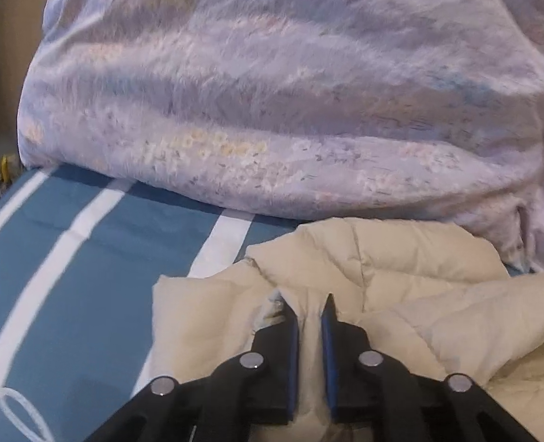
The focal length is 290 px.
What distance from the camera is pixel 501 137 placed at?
7.08 inches

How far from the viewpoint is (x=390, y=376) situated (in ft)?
0.208

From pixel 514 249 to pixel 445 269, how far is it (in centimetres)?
13.4

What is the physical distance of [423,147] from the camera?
198 millimetres

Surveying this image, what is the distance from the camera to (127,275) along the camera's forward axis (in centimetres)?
19.3

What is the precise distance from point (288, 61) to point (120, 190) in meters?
0.192

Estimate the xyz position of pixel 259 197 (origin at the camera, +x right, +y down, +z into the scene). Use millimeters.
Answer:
(-10, -18, 222)

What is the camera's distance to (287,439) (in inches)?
2.78

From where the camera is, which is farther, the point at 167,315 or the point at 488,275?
the point at 488,275

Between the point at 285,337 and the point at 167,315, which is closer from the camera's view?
the point at 285,337

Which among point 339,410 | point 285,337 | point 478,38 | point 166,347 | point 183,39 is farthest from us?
point 183,39

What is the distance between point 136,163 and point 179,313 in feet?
0.505

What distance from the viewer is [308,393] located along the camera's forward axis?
0.256 feet

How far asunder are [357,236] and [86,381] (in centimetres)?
20.7

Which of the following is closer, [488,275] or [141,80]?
[488,275]

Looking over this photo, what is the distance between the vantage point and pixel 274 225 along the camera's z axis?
23.9cm

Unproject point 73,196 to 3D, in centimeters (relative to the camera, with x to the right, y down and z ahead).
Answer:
(-20.5, -2.7, 24.5)

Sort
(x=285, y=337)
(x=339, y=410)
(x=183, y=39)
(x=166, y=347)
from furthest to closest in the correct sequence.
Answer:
(x=183, y=39) > (x=166, y=347) > (x=285, y=337) > (x=339, y=410)

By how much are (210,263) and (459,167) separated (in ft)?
0.676

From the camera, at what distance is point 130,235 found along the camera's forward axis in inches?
8.63

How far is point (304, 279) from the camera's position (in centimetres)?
16.5

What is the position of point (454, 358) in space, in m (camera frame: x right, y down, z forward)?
(0.074, 0.058, 0.093)

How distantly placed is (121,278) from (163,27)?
0.204 metres
